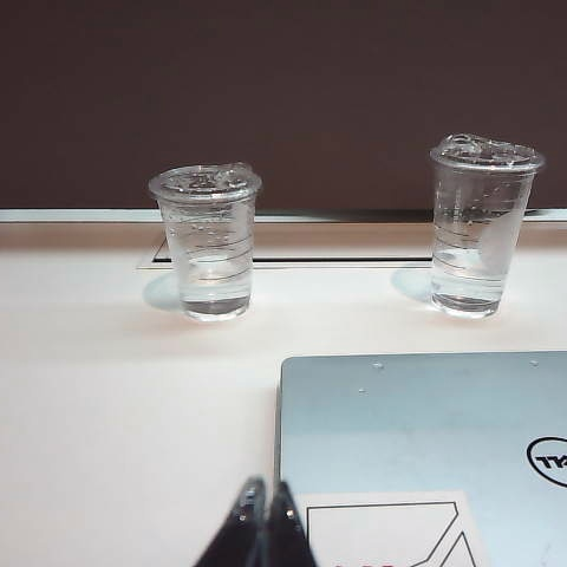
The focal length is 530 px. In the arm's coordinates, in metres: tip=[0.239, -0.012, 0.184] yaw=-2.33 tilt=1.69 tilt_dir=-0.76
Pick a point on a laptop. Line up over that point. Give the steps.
Laptop: pixel (489, 454)
Going straight down, the gripper lands: below the image
Error right in the image: about 0.104 m
Error up in the image: about 0.180 m
Image right, in the arm's axes = (cos(yaw), sin(yaw)) = (cos(-2.33), sin(-2.33)) = (-0.688, -0.725)
Image up, in the arm's axes = (-sin(yaw), cos(yaw)) = (0.725, -0.688)
Move = error right * image right + error up * image up = 0.104 * (-0.688, -0.725) + 0.180 * (0.725, -0.688) = (0.059, -0.199) m
Goal = tip + move = (0.239, -0.012) + (0.059, -0.199) = (0.298, -0.211) m
Distance to move = sqrt(0.059^2 + (-0.199)^2) = 0.208 m
Already lined up (within 0.02 m)? 0.208 >= 0.02, so no
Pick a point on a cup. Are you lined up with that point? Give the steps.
Cup: pixel (207, 242)
Going straight down, the gripper lands: below the image
Error right in the image: about -0.090 m
Error up in the image: about 0.360 m
Image right, in the arm's axes = (cos(yaw), sin(yaw)) = (cos(-2.33), sin(-2.33)) = (-0.688, -0.725)
Image up, in the arm's axes = (-sin(yaw), cos(yaw)) = (0.725, -0.688)
Move = error right * image right + error up * image up = -0.090 * (-0.688, -0.725) + 0.360 * (0.725, -0.688) = (0.323, -0.182) m
Goal = tip + move = (0.239, -0.012) + (0.323, -0.182) = (0.562, -0.194) m
Distance to move = sqrt(0.323^2 + (-0.182)^2) = 0.371 m
Lined up (within 0.02 m)? 0.371 >= 0.02, so no
